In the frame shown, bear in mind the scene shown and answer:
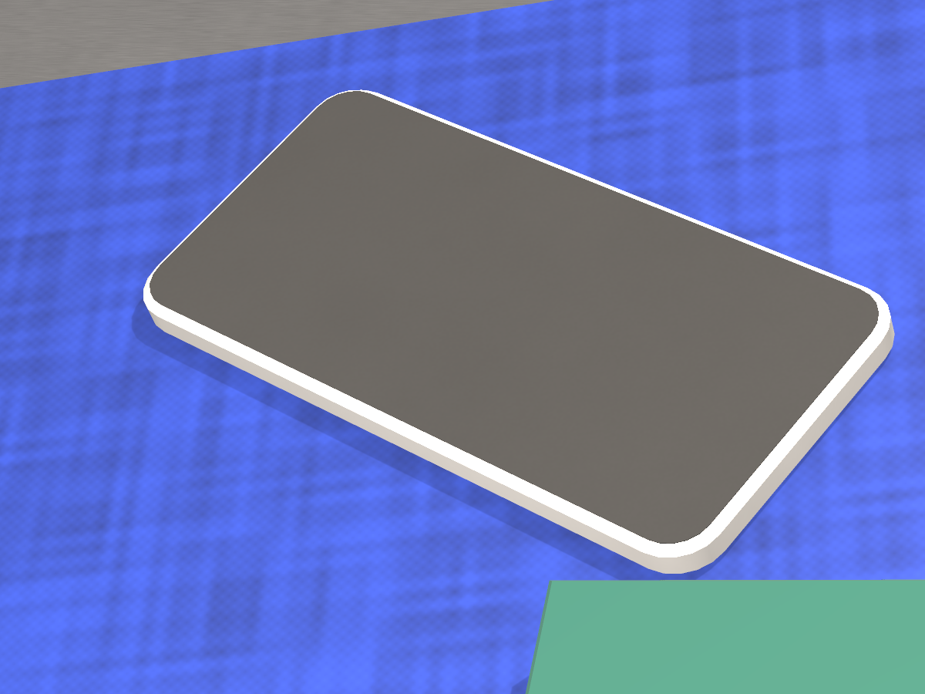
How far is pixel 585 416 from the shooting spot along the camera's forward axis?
0.576 m

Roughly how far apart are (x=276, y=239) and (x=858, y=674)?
18.4cm

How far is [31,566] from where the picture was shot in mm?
599

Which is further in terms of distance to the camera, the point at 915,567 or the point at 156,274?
the point at 156,274

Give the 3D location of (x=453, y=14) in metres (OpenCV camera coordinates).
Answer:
(-0.006, -0.228, 2.049)

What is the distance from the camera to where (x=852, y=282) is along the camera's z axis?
0.584 meters

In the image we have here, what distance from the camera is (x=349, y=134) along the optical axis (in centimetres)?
64.9

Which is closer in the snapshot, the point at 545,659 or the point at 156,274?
the point at 545,659

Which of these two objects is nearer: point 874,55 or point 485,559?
point 485,559

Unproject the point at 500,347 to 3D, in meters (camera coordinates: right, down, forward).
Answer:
(0.008, 0.000, 0.594)

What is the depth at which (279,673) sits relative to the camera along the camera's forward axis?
22.20 inches

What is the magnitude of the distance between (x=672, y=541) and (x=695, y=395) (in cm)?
3.5

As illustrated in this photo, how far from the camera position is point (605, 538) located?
55.9cm

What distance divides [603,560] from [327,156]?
129 millimetres

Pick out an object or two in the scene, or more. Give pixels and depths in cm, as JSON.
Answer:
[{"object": "phone", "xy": [525, 325], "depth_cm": 59.7}]

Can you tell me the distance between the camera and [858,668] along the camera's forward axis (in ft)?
1.658

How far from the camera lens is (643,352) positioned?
583mm

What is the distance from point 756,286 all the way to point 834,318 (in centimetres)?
1.9
